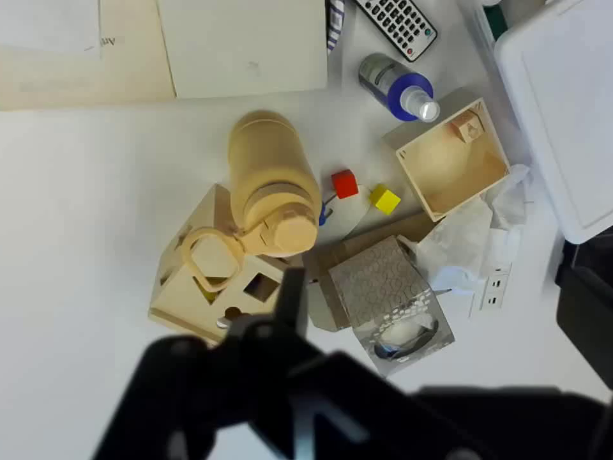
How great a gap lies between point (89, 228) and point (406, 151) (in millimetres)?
443

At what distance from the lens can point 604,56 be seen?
0.538 meters

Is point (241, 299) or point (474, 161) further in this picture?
point (474, 161)

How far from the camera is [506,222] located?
28.83 inches

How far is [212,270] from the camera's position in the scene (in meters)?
0.497

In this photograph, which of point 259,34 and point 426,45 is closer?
point 259,34

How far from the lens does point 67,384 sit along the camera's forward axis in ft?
2.513

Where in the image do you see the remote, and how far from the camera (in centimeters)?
(400, 26), 57.2 centimeters

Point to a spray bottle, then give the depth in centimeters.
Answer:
[395, 86], 48.4 centimeters

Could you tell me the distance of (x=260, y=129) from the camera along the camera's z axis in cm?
55.7

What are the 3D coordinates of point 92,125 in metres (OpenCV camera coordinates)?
(-0.255, -0.125, 0.582)

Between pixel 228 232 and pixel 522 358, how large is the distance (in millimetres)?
730

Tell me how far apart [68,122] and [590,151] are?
0.653 m

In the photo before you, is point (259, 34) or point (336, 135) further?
point (336, 135)

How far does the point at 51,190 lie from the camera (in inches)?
24.13

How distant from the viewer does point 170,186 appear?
2.081 feet

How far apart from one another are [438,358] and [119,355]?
1.852 ft

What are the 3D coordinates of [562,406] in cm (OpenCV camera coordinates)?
(5.0, 3.5, 8.9)

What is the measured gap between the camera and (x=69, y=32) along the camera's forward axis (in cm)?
50.4
